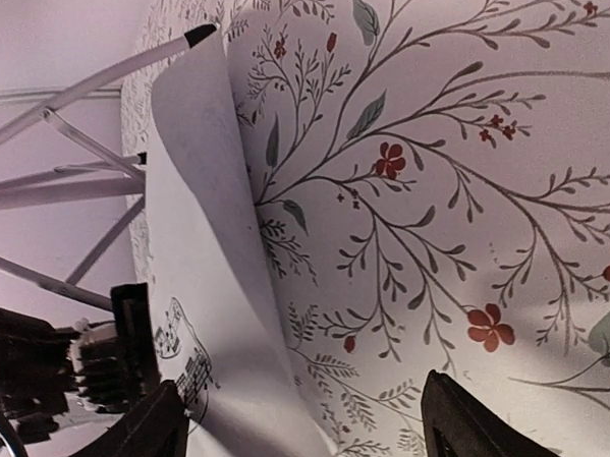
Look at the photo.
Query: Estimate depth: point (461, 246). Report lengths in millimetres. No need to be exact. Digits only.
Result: 114
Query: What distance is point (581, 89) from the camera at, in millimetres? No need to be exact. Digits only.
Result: 72
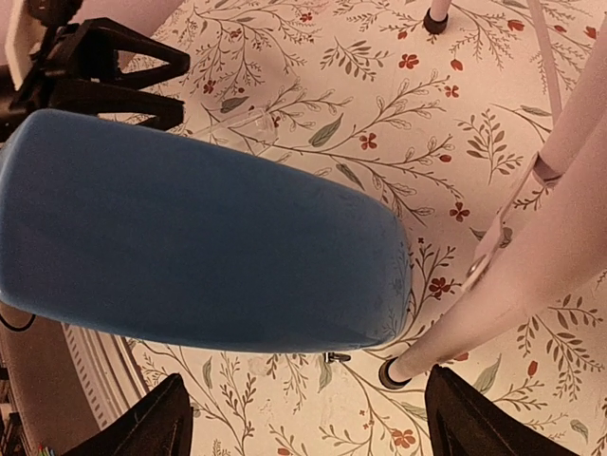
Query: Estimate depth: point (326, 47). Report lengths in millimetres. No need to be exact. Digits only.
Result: 265
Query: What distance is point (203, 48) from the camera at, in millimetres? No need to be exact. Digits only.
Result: 343
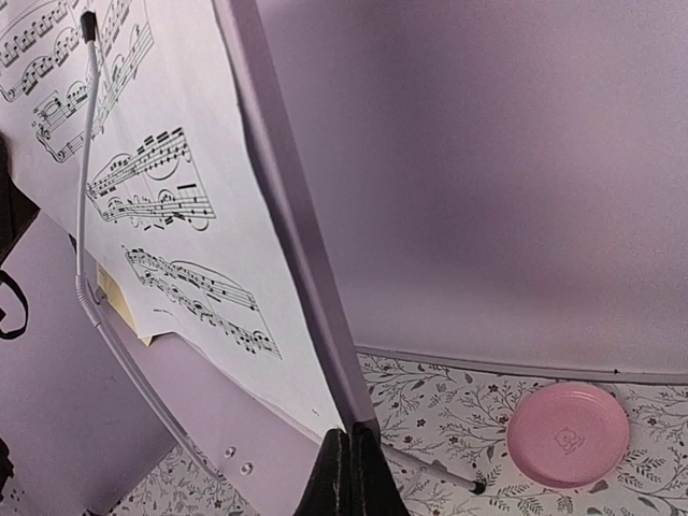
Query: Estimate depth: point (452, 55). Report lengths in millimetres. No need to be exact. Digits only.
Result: 433
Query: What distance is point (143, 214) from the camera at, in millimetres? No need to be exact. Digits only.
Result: 131
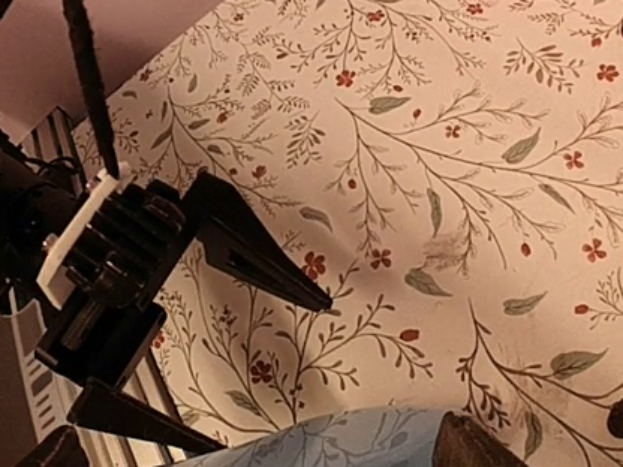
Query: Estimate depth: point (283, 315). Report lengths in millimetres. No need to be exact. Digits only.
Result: 330
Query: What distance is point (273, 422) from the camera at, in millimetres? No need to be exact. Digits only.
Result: 299
